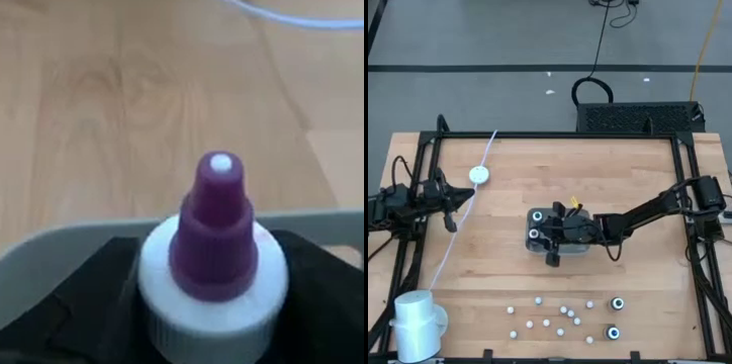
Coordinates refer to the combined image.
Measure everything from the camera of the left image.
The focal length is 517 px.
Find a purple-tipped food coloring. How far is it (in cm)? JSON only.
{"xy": [213, 260], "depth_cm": 7.8}
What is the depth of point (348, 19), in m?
0.361
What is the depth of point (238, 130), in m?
0.274
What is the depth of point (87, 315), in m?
0.069
